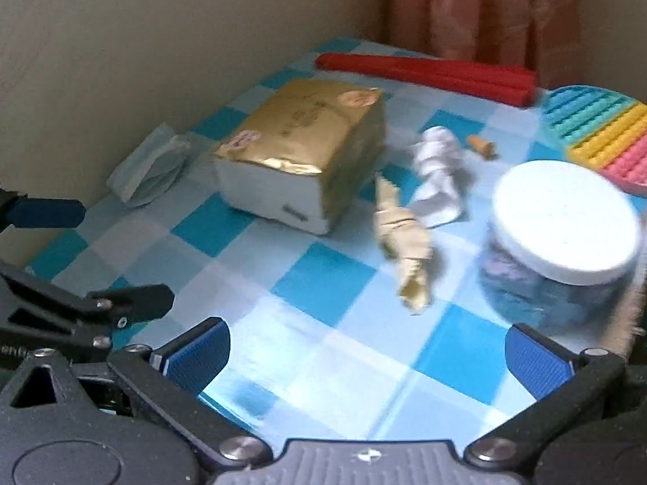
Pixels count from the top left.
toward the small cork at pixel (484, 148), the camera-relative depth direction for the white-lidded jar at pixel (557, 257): farther
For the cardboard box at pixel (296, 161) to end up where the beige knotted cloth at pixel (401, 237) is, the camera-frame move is 7.2 centimeters to the right, 5.1 centimeters down and 0.2 centimeters forward.
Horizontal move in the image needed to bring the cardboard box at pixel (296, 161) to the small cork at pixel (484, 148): right.
